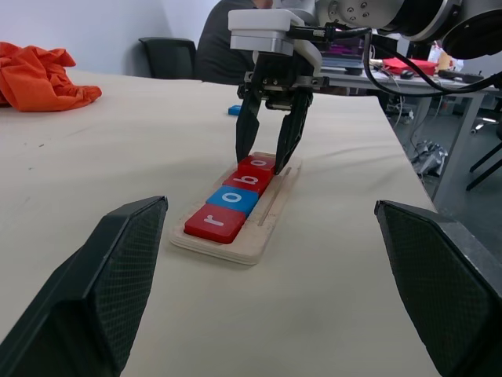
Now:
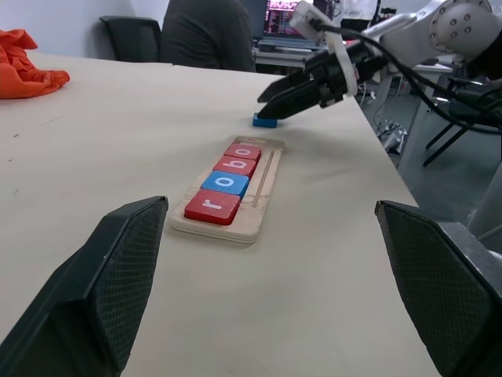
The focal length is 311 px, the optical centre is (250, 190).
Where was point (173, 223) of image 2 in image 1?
[172, 238]
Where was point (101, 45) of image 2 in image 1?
[139, 64]
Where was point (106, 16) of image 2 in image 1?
[145, 37]
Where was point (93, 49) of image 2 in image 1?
[132, 67]
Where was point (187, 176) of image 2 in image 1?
[198, 190]
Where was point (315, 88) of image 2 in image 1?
moved
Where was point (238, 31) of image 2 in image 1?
hidden
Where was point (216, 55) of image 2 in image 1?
hidden
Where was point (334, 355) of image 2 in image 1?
out of view
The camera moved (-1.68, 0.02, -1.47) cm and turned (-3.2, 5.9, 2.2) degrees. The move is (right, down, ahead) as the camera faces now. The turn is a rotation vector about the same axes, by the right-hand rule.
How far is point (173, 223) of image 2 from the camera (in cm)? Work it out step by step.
Match in image 1: (172, 238)
Lens distortion: small
Without the rotation = (172, 238) rotated by (3.2, -5.9, -2.2) degrees = (139, 225)
Shift in x = 139 − 173 = -34 px
Pixels from centre = 139 − 250 = -111 px
Depth = (focal length × move right − pixels from centre × move ahead) ÷ shift = (311 × (-1.68) − (-111) × (-1.47)) ÷ (-34) = (-522.48 − 163.17) ÷ (-34) = -685.65 ÷ (-34) = 20.2 cm
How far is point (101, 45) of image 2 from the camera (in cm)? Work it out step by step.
Match in image 1: (139, 64)
Lens distortion: small
Without the rotation = (139, 64) rotated by (3.2, -5.9, -2.2) degrees = (92, 42)
Shift in x = 92 − 101 = -9 px, too small to triangulate
Depth ≈ 114.8 cm
